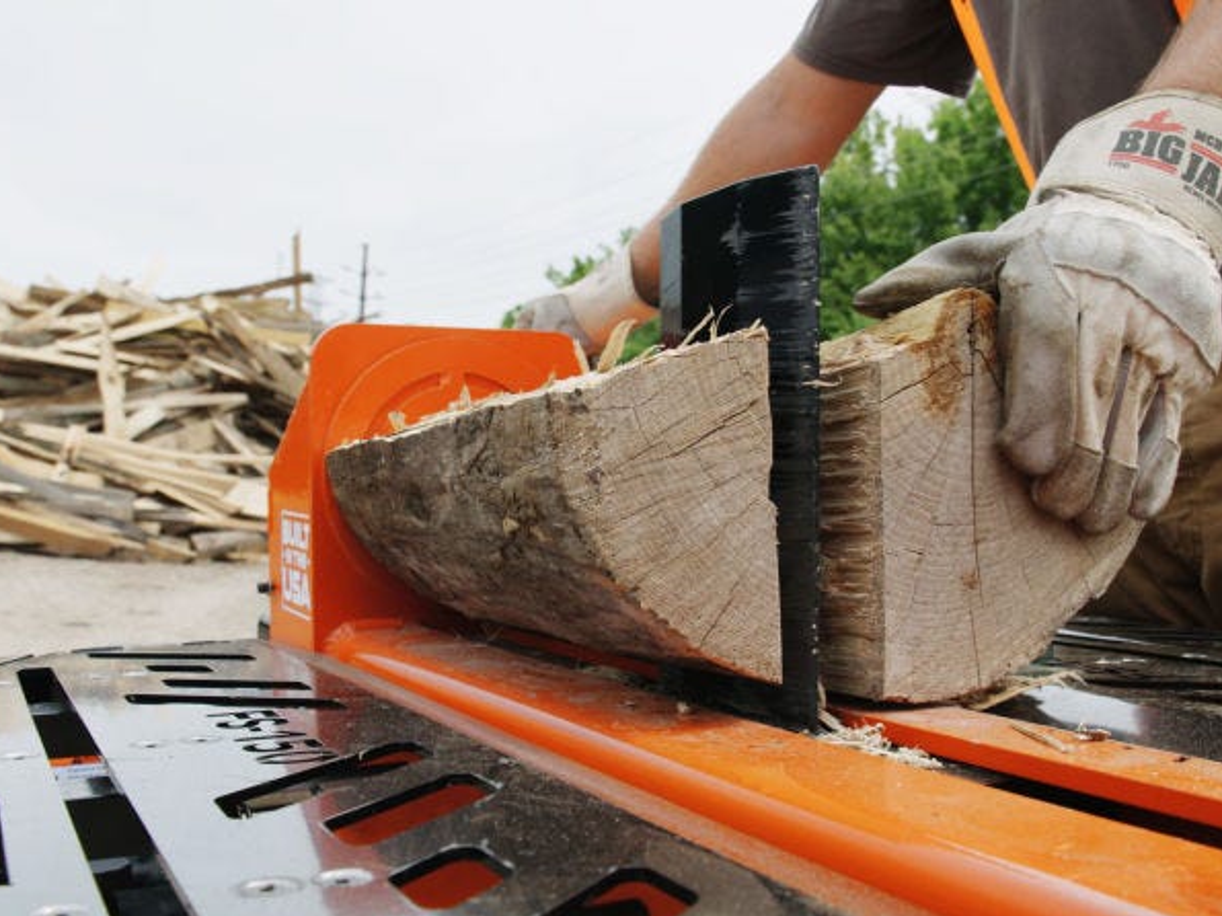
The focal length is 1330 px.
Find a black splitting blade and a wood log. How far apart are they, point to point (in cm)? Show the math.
Black splitting blade: at (781, 294), depth ≈ 70.7 cm
Wood log: at (594, 508), depth ≈ 63.2 cm
Difference across the image ≈ 14.7 cm
Depth difference = 70.7 - 63.2 = 7.5 cm
Total distance = sqrt(difference across the image^2 + depth difference^2) = sqrt(14.7^2 + 7.5^2) = 16.5 cm
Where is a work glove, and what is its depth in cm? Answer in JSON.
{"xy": [1108, 296], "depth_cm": 66.8}
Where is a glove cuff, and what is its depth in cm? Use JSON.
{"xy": [1169, 163], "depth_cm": 71.5}
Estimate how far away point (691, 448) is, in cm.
66.3
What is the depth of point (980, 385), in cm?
73.1
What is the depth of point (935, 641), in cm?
73.9
